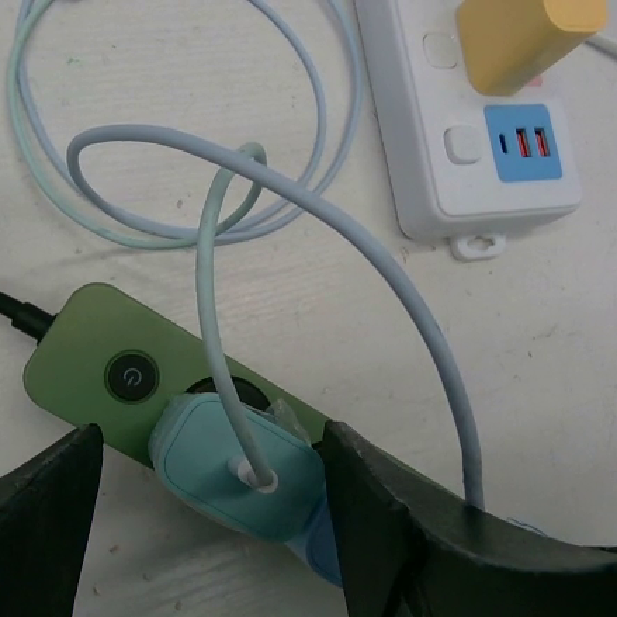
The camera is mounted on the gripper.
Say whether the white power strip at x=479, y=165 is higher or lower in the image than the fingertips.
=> higher
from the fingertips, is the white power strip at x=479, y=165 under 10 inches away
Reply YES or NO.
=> YES
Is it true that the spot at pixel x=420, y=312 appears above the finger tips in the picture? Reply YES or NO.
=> YES
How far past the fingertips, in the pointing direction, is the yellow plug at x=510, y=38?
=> 5.4 inches
